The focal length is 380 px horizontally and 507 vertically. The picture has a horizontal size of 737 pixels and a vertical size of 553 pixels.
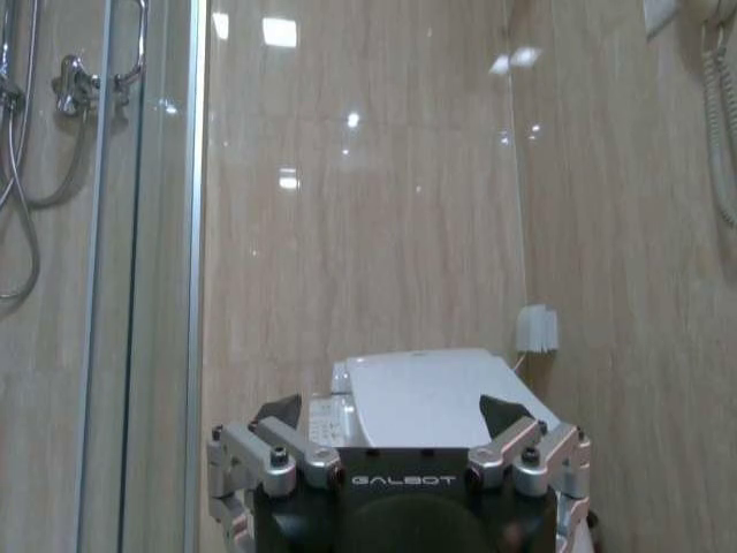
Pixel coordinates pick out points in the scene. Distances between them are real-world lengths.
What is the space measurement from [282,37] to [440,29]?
584 mm

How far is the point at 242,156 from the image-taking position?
1191 millimetres

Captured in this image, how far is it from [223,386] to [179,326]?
0.182 metres

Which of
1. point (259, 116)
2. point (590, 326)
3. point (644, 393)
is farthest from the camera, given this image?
point (259, 116)

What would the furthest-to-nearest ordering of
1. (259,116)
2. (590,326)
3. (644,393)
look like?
(259,116) > (590,326) > (644,393)

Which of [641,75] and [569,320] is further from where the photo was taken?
[569,320]

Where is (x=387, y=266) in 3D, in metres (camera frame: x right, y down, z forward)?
(0.046, -0.035, 1.242)

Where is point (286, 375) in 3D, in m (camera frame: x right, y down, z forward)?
(-0.264, 0.214, 1.129)

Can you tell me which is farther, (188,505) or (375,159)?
(375,159)

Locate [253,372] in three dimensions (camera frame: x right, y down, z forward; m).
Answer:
(-0.356, 0.206, 1.112)

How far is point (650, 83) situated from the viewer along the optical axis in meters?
0.867

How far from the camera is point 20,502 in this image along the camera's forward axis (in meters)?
0.947

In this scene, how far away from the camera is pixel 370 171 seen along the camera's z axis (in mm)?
1274

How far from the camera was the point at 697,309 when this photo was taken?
764 millimetres

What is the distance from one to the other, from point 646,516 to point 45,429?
59.55 inches

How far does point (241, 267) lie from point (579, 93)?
3.521 feet

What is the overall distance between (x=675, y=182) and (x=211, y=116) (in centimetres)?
125.0

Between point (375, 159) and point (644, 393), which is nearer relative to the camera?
point (644, 393)

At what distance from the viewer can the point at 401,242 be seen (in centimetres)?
126.4

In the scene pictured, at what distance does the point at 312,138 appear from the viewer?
1.246m

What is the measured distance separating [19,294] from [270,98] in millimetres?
815

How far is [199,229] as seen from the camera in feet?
3.665

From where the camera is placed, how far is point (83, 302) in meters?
1.034
